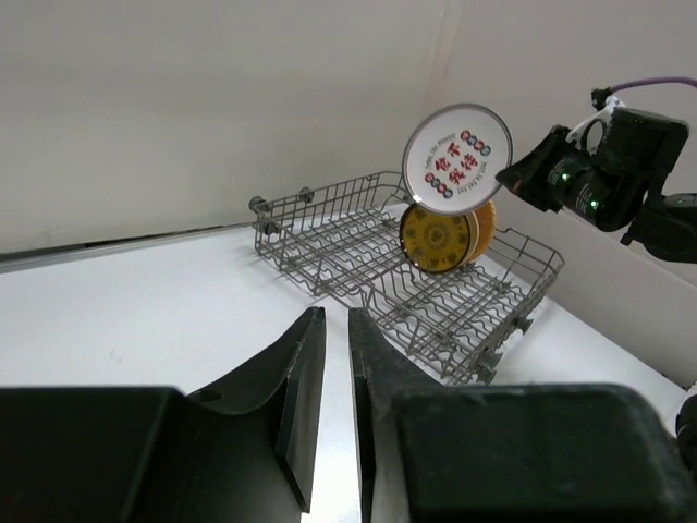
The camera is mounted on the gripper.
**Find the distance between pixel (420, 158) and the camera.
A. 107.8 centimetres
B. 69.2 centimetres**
B

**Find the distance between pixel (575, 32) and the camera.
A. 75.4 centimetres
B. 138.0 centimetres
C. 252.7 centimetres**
A

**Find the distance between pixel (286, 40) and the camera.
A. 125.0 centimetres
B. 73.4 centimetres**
B

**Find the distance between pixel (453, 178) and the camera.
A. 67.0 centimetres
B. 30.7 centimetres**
A

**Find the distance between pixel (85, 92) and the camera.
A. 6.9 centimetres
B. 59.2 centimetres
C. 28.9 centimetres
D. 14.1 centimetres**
B

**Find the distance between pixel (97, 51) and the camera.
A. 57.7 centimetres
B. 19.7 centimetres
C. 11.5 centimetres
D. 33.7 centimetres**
A

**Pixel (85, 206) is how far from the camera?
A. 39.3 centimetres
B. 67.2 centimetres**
B

